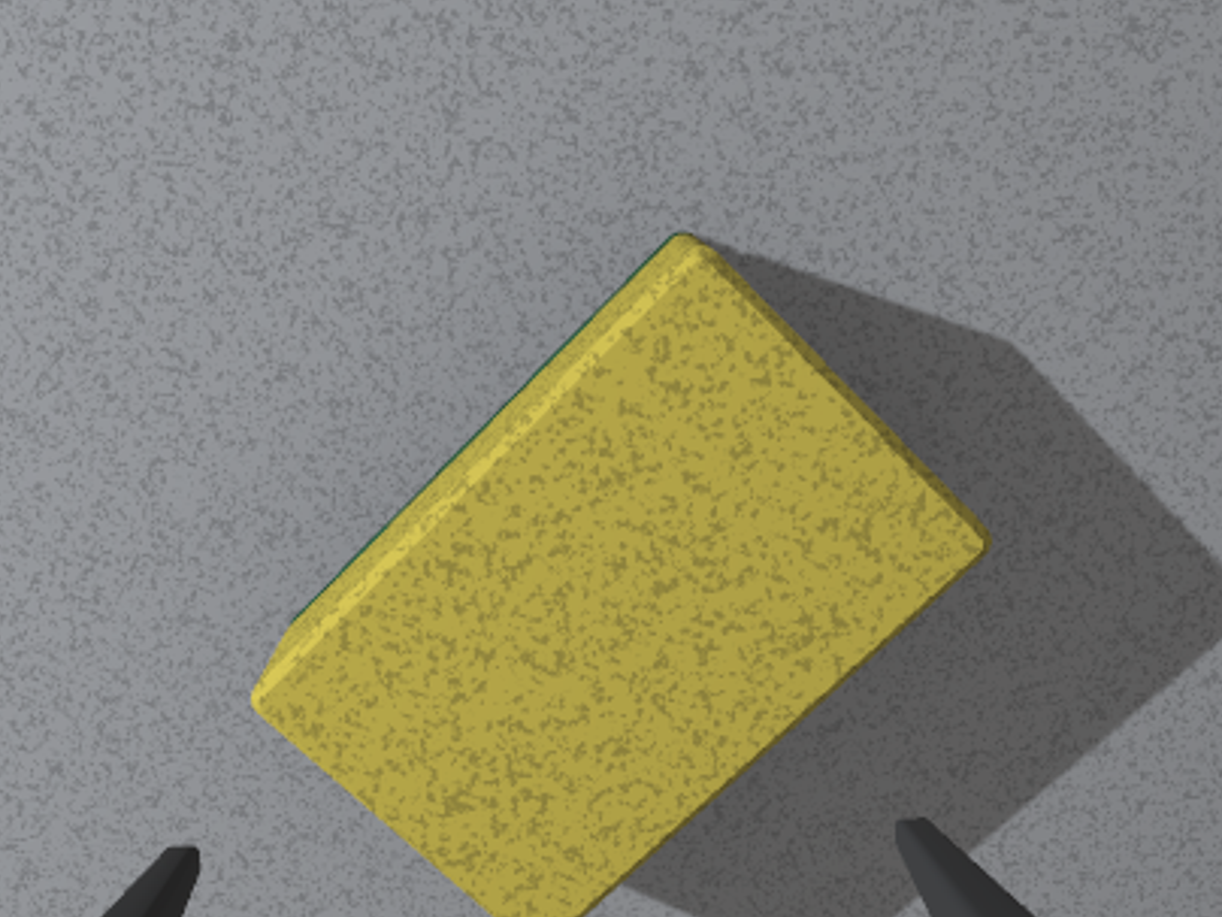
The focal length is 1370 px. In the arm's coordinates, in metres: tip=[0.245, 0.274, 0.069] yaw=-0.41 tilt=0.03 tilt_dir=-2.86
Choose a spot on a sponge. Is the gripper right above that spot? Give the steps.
Sponge: pixel (615, 597)
Spot straight below the gripper: (552, 606)
Offset right in the image: about 0.012 m
Offset up in the image: about 0.001 m
Image right, in the arm's axes = (cos(yaw), sin(yaw)) = (cos(-0.41), sin(-0.41)) = (0.917, -0.399)
Image up, in the arm's axes = (-sin(yaw), cos(yaw)) = (0.399, 0.917)
Move = offset right * image right + offset up * image up = 0.012 * (0.917, -0.399) + 0.001 * (0.399, 0.917) = (0.011, -0.004) m
Target = tip + move = (0.245, 0.274) + (0.011, -0.004) = (0.256, 0.270) m
Length of the move = sqrt(0.011^2 + (-0.004)^2) = 0.012 m
Lined up (within 0.02 m)? 0.012 < 0.02, so yes
